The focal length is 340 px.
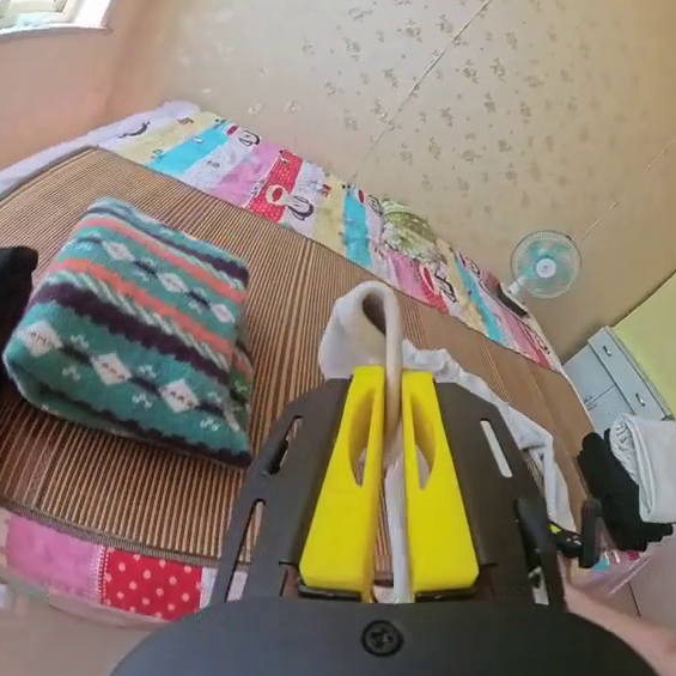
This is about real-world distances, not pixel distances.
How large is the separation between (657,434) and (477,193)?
1485 millimetres

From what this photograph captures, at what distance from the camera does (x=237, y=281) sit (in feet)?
1.680

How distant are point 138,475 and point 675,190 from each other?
302.2cm

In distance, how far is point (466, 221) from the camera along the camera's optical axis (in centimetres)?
179.2

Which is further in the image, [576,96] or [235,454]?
[576,96]

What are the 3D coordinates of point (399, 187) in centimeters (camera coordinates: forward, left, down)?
(168.0, -29.7, -80.1)

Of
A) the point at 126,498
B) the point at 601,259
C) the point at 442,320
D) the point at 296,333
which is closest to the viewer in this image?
the point at 126,498

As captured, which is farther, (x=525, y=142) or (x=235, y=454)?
(x=525, y=142)

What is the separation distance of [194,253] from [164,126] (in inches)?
41.28

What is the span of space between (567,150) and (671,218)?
3.761ft

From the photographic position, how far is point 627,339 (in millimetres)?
2087

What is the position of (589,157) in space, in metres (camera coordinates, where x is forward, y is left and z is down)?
(1.449, -1.382, -1.109)

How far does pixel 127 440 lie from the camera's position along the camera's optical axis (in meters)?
0.364

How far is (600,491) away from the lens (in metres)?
0.824

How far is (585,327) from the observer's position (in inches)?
89.38

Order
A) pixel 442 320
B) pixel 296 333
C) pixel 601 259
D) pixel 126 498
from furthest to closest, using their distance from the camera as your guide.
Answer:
1. pixel 601 259
2. pixel 442 320
3. pixel 296 333
4. pixel 126 498

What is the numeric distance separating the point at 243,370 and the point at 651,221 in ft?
8.942

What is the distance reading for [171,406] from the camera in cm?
35.3

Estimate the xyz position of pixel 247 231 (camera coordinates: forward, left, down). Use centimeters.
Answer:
(88.7, 24.9, -28.6)

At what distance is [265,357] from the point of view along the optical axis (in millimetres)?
617

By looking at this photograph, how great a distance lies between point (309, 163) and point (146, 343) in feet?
4.876

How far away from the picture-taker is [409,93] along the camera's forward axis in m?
1.366

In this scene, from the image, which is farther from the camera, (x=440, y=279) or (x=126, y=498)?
(x=440, y=279)
